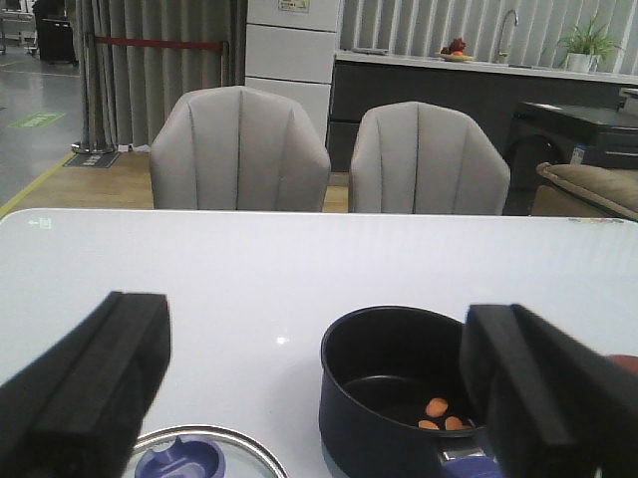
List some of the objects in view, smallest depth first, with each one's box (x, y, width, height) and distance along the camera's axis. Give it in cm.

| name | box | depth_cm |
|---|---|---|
| pot lid | [123, 425, 165, 53] | 36.4 |
| black cooking pot | [319, 307, 171, 171] | 52.3 |
| beige chair | [151, 87, 179, 124] | 142.9 |
| beige chair | [349, 102, 160, 113] | 150.3 |
| brown cushion | [537, 163, 101, 57] | 166.7 |
| brown cushion | [530, 184, 88, 34] | 191.1 |

